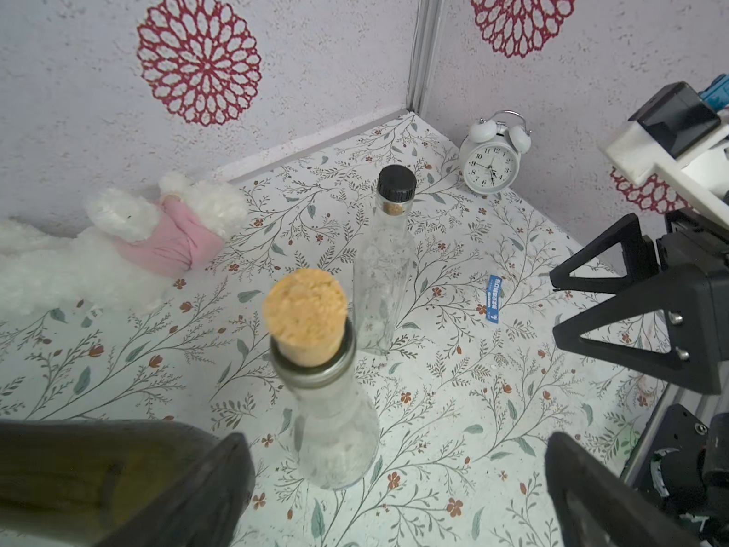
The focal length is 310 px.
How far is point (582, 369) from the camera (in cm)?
45.1
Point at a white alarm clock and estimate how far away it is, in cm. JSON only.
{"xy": [493, 162], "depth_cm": 57.1}
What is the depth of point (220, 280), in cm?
45.2
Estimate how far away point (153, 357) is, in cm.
38.6
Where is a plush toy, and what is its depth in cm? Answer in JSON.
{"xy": [125, 249], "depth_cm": 34.4}
